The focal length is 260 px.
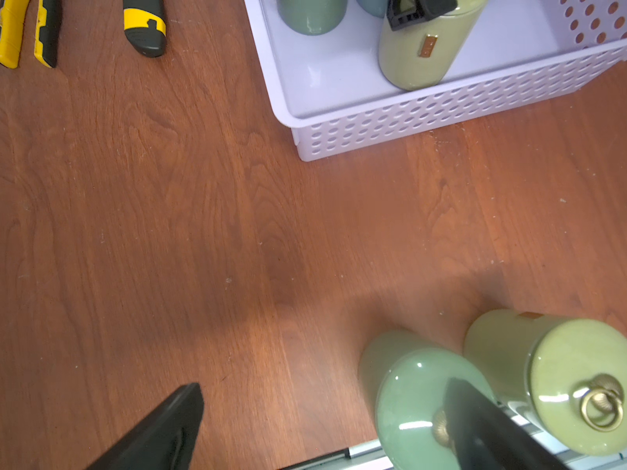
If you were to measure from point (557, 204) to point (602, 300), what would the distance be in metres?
0.099

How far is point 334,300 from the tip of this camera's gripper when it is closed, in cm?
16.3

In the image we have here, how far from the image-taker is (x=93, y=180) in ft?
0.910

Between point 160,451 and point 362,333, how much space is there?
0.672 ft

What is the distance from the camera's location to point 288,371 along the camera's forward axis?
24.8cm

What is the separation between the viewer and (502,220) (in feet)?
0.862

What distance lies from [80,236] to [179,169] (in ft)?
0.365

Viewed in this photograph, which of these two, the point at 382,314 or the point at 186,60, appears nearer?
the point at 382,314

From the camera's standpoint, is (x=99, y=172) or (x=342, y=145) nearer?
(x=342, y=145)

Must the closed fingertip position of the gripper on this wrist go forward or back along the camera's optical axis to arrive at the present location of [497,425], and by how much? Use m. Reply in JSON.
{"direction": "back", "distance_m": 0.027}

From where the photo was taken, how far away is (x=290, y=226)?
26.7 cm

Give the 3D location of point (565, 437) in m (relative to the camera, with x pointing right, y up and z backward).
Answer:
(0.159, -0.119, -0.155)

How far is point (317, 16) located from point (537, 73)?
0.209 m

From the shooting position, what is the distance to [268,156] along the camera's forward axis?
27.7cm

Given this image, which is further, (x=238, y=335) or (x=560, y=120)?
(x=560, y=120)

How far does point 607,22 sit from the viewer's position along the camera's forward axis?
0.240m

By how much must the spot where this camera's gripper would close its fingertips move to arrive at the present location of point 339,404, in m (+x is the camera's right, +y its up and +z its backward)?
(0.019, -0.096, -0.148)

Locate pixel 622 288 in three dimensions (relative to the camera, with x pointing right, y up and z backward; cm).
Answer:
(31.5, -5.1, -25.0)

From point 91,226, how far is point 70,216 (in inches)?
0.91

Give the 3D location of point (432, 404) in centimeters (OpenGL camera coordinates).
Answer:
(7.3, -9.7, -15.5)

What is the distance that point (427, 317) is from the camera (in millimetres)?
251

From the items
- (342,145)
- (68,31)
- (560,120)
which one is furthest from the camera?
(68,31)

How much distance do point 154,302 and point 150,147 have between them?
14.7cm

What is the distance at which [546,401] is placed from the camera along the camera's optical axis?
158mm

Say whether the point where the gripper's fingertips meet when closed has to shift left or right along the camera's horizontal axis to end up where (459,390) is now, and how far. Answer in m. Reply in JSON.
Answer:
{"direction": "right", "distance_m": 0.044}

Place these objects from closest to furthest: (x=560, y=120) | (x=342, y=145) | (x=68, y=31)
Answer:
(x=342, y=145) < (x=560, y=120) < (x=68, y=31)

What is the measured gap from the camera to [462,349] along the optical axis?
24.6 cm
